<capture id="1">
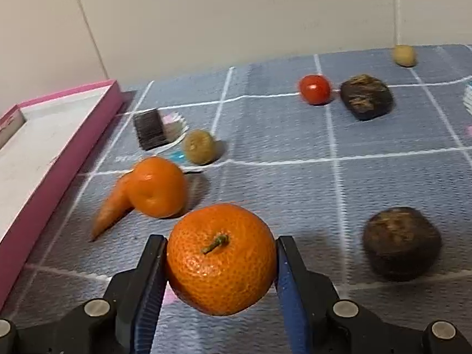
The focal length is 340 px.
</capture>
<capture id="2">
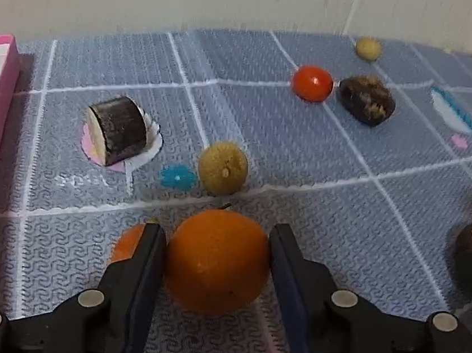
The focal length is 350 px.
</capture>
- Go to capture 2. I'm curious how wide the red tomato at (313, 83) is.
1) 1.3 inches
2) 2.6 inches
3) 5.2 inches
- 1
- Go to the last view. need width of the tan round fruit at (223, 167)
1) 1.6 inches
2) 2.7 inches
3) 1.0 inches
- 3
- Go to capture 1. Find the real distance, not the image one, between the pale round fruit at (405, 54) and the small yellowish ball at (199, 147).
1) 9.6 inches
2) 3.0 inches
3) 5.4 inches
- 1
